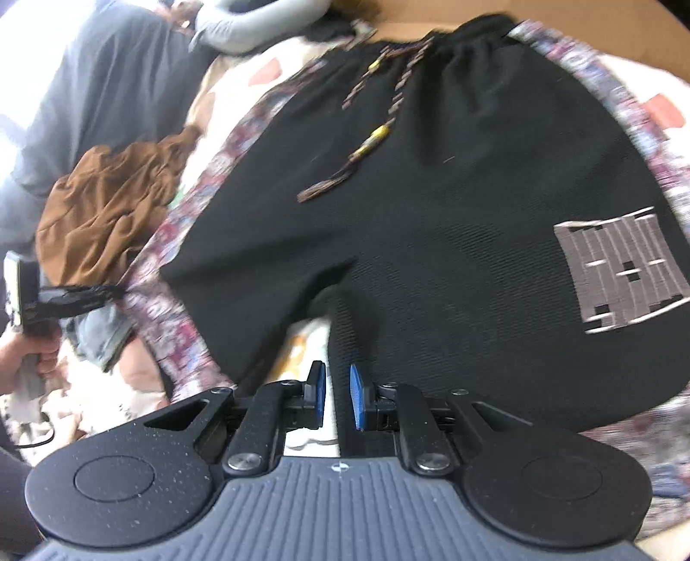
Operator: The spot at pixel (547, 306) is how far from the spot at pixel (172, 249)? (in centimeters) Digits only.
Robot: 44.3
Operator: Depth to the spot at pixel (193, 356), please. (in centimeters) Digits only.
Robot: 30.5
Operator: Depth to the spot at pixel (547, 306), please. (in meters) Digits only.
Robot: 0.165
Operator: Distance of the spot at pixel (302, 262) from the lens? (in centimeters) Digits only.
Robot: 27.1
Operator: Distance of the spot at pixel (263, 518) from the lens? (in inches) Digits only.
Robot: 1.6
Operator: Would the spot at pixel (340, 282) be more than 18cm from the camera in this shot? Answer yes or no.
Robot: yes
